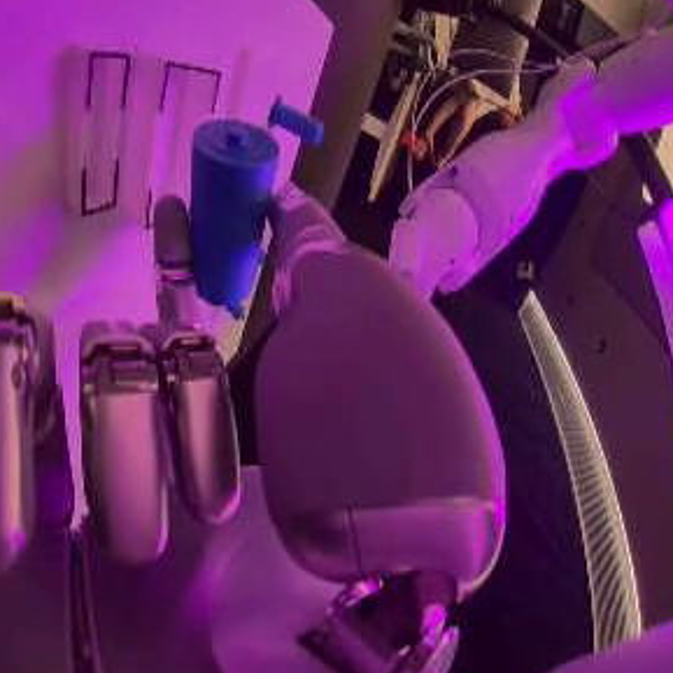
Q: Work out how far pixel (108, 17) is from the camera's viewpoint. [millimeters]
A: 70 millimeters, roughly.
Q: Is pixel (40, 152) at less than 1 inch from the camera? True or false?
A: False
